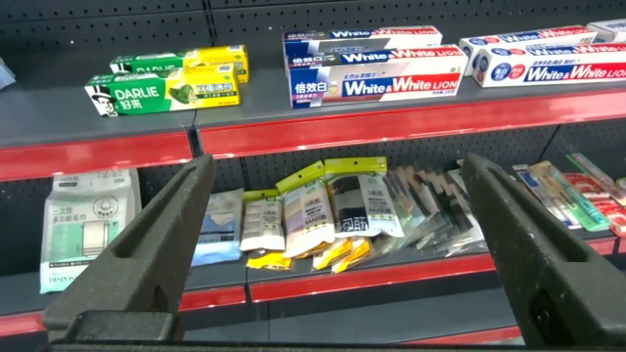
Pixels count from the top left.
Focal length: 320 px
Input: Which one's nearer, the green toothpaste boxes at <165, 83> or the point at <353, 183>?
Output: Pretty sure it's the green toothpaste boxes at <165, 83>.
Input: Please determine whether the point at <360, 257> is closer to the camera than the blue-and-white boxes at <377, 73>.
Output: No
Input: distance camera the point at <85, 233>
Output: 0.70m.
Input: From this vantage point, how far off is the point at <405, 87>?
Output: Close to 0.41m.
